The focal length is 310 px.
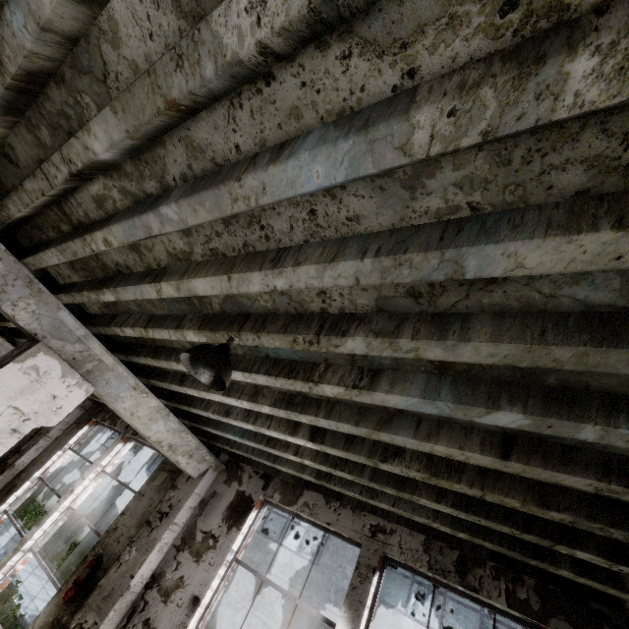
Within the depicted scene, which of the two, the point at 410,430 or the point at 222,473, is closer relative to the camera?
the point at 410,430

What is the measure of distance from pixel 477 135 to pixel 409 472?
2.65 metres

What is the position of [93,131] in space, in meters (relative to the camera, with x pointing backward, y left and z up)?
(-1.78, 1.25, 1.04)

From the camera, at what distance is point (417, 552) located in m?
3.54

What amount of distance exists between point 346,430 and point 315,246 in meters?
1.78

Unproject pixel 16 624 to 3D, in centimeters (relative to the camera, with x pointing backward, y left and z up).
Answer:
(-714, 677, -704)

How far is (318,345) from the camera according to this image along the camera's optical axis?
7.02ft

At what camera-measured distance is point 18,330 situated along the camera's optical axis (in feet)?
25.8

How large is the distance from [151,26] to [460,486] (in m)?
3.45

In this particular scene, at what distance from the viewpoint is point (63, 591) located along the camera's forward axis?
4816mm

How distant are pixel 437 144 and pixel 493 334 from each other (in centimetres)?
92

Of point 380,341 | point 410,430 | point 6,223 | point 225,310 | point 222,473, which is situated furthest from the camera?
point 222,473

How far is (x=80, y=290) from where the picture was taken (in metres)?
3.60

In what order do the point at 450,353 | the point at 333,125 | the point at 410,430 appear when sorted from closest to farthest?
1. the point at 333,125
2. the point at 450,353
3. the point at 410,430

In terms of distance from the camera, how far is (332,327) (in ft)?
6.70

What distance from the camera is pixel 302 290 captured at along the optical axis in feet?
6.90

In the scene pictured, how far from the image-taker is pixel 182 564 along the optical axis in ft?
14.6

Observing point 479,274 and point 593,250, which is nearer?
point 593,250

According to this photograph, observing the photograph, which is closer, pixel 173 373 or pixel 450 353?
pixel 450 353

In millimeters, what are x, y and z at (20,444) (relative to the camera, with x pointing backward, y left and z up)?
(-8844, 8277, -3662)

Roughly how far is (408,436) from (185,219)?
86.1 inches

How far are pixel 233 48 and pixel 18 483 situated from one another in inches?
412

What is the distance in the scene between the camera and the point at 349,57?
45.6 inches
